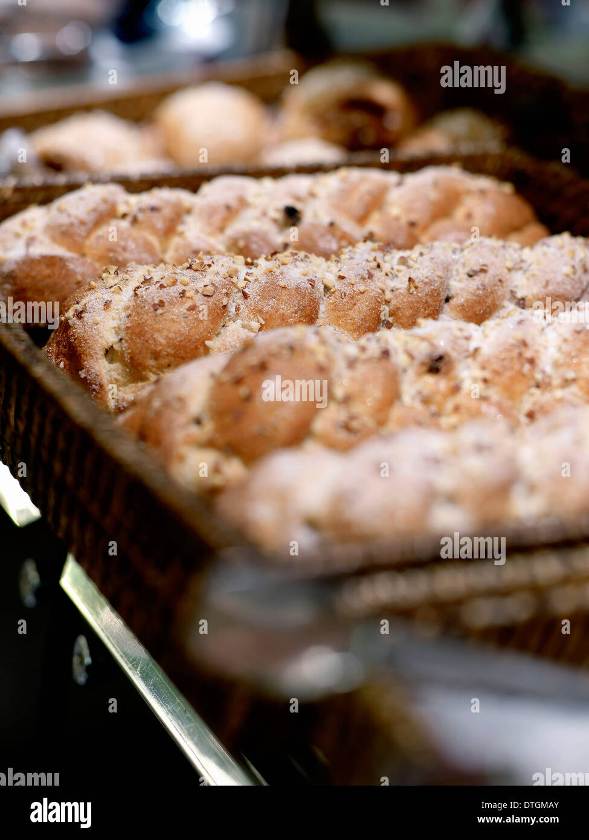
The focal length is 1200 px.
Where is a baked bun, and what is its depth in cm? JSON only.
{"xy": [347, 107], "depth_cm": 93.3}
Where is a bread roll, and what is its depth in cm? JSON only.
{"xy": [212, 124], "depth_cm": 91.0}
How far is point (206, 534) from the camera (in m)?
0.51
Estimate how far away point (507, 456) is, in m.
0.54
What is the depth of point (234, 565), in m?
0.50
